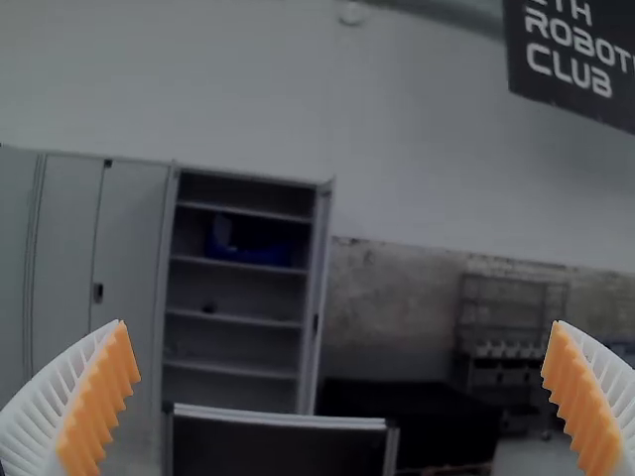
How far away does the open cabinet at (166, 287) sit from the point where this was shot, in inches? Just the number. 131.5
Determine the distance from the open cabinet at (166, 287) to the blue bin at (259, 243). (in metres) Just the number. 0.785
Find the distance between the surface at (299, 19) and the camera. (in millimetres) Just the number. 4012
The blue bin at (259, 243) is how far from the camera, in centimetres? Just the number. 383.2
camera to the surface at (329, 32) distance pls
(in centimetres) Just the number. 408.1
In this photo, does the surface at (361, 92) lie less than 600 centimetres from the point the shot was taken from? yes
